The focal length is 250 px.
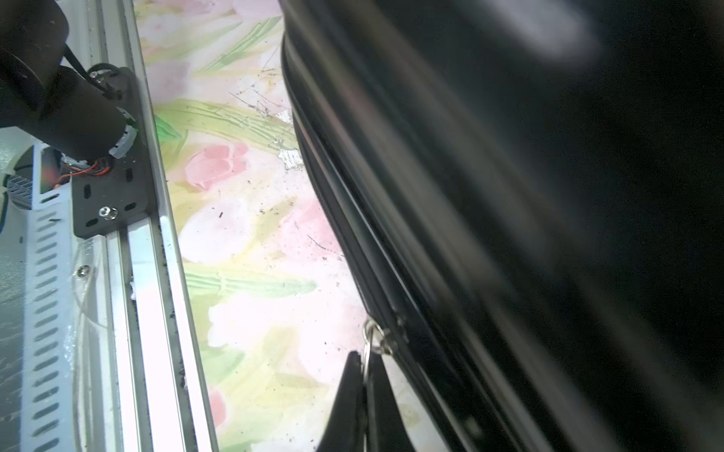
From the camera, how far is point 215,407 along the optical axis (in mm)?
191

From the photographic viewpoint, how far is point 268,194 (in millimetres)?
252

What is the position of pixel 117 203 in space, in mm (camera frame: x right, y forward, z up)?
(-230, 242, 18)

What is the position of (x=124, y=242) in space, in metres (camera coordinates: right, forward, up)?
(-0.221, 0.238, -0.017)

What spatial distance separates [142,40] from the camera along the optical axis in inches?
13.31

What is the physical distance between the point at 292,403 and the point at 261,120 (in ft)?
0.849

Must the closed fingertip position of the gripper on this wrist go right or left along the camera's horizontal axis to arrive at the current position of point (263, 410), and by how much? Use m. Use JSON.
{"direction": "left", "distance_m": 0.072}

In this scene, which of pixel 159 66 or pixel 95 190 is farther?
pixel 159 66

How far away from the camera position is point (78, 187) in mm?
247

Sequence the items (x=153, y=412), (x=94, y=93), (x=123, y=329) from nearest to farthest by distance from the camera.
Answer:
(x=153, y=412), (x=123, y=329), (x=94, y=93)

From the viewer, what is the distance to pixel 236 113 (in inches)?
11.41

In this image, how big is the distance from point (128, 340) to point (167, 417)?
67 millimetres

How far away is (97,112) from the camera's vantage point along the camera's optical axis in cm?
24.1

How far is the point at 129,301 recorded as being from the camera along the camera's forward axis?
0.219m

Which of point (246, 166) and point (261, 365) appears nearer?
point (261, 365)

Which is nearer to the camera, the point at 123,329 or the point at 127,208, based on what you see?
the point at 123,329

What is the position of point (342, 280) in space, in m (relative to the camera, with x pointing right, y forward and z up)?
(-0.013, 0.220, -0.047)

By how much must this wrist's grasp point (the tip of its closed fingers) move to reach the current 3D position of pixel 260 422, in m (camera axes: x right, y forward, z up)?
(-0.073, 0.091, -0.086)

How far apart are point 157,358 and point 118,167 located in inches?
7.16

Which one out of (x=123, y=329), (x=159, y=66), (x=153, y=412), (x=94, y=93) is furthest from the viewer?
(x=159, y=66)

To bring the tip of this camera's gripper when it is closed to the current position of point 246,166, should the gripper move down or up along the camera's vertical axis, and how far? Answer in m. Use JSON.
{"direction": "up", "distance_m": 0.106}

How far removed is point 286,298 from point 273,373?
53 mm

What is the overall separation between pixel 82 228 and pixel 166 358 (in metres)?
0.143

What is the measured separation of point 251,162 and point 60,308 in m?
0.198

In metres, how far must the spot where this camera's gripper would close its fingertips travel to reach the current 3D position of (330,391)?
0.120

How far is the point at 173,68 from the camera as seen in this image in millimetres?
319

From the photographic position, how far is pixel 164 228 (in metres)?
0.243
